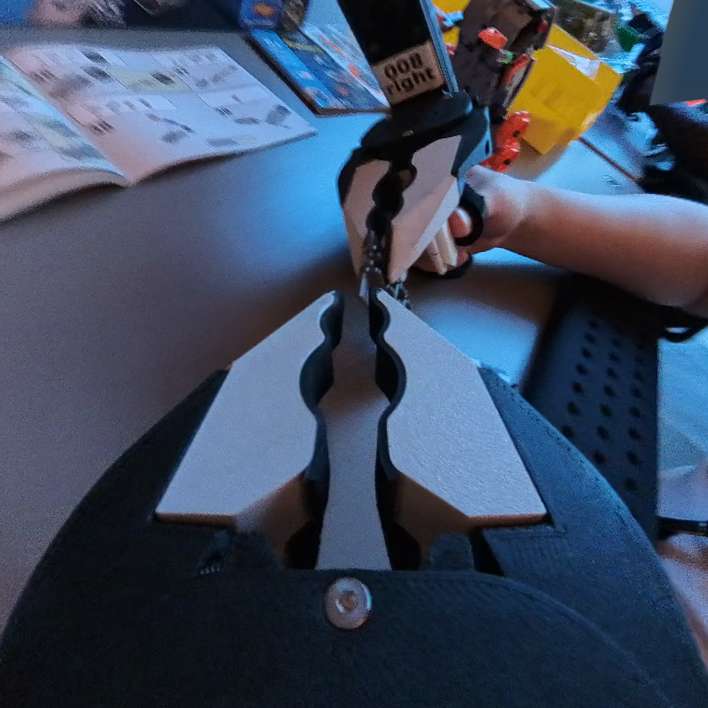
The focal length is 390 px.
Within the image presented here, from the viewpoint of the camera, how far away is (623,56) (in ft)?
2.442

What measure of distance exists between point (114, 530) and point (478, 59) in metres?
0.436

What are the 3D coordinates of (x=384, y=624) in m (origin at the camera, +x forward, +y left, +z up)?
(0.050, -0.004, -0.033)

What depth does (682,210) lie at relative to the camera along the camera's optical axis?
1.079ft

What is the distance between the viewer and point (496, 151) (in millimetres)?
413

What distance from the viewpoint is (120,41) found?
0.298m

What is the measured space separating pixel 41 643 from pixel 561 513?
0.076 m

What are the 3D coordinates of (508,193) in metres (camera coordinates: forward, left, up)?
(0.260, -0.107, 0.110)

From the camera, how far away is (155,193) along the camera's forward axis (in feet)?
0.780

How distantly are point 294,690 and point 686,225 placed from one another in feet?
1.418

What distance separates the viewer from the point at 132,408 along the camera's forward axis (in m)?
0.174

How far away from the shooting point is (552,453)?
7.5 centimetres

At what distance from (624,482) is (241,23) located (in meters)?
0.515

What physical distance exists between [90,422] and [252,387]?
11.5 centimetres

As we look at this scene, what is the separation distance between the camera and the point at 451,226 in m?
0.215

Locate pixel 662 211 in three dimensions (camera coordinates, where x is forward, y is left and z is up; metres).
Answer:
(0.324, -0.265, 0.123)

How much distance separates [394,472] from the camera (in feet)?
0.237
